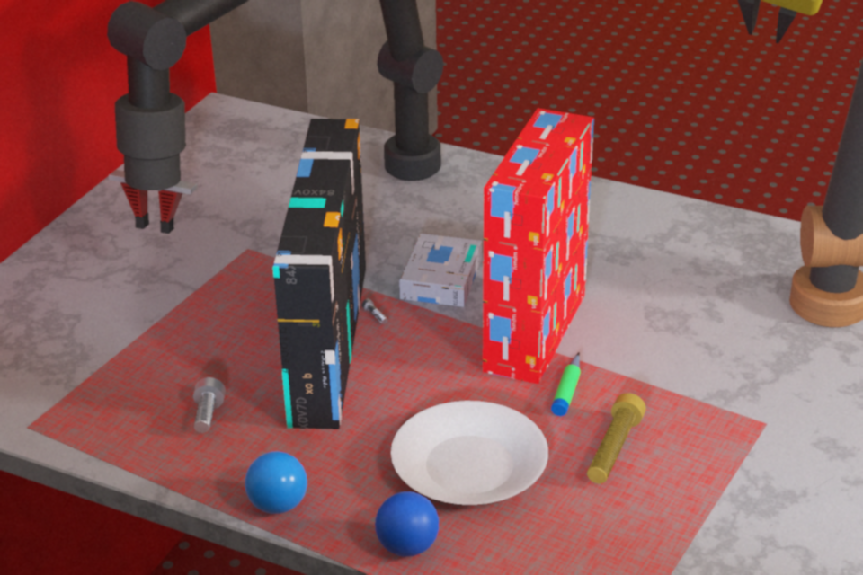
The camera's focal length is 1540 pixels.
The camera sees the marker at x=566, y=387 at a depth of 1.54 meters.
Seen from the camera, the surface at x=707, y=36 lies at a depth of 3.70 meters.
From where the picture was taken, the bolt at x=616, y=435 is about 1.47 meters away.
